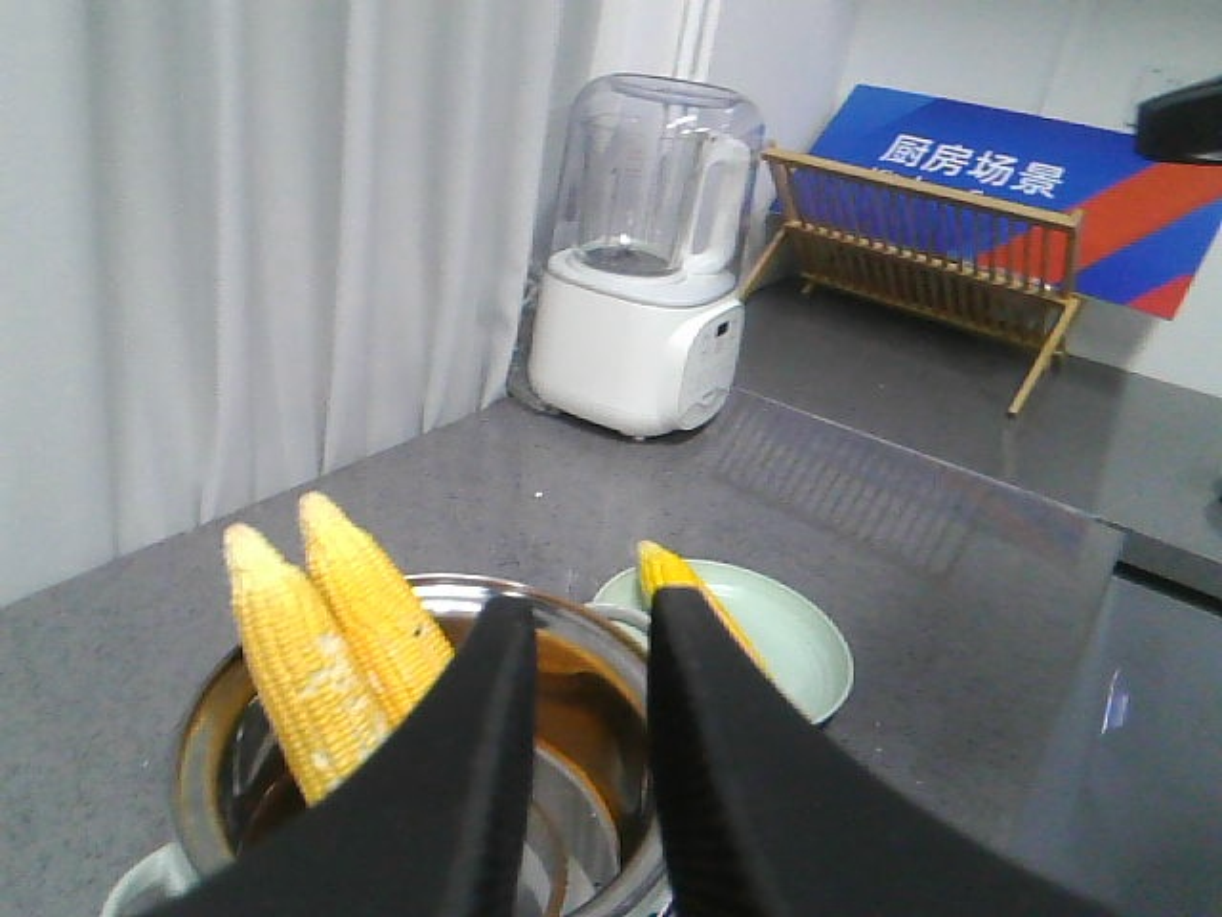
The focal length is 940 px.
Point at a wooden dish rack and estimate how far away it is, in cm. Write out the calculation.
Pixel: (986, 266)
Edges: (763, 255), (1071, 318)
Span in pixels = sqrt((1071 - 763)^2 + (318 - 255)^2) = 314 px
True span: about 45.5 cm
Distance from the camera = focal length * true span / span in pixels = 940 * 45.5 / 314 = 136.2 cm
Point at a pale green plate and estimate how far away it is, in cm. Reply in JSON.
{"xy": [804, 648], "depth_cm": 74.1}
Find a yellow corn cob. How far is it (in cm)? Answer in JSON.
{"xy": [329, 721], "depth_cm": 44.6}
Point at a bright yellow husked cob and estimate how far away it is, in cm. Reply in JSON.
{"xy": [659, 568], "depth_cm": 74.4}
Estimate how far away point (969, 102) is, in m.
1.517
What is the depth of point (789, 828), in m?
0.069
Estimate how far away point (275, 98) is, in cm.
72.2
